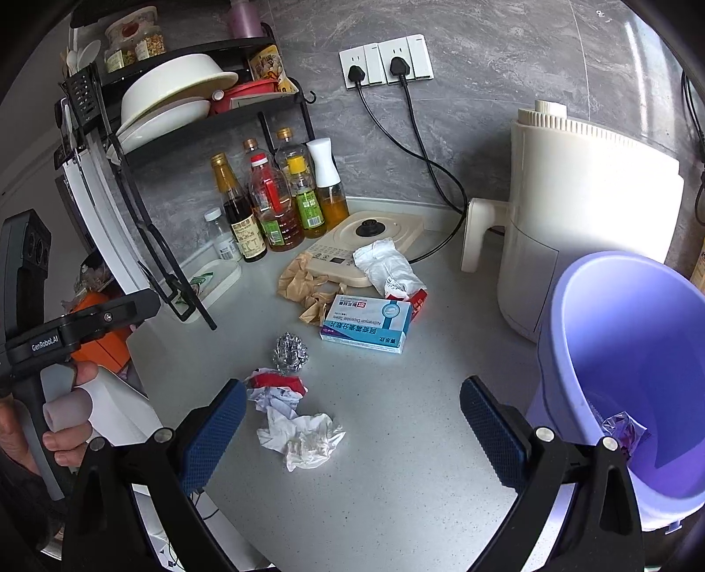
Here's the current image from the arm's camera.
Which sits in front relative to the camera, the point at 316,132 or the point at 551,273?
The point at 551,273
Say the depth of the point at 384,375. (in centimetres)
29.9 centimeters
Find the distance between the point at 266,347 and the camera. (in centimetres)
36.8 centimeters
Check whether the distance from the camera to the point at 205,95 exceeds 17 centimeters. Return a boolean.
True
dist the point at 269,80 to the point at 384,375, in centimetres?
55.7 centimeters
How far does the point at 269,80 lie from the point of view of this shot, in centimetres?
37.7 centimeters
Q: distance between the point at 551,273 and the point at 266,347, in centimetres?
36.4 centimeters
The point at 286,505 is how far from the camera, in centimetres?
20.1 centimeters
